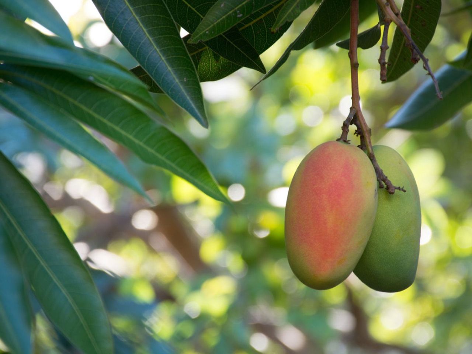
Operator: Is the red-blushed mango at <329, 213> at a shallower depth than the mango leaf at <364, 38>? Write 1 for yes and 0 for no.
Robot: 1
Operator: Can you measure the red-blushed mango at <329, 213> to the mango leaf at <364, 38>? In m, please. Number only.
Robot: 0.211
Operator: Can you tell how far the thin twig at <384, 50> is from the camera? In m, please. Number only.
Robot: 0.683
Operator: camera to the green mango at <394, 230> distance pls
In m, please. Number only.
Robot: 0.694
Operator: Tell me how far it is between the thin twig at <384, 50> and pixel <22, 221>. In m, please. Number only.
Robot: 0.325
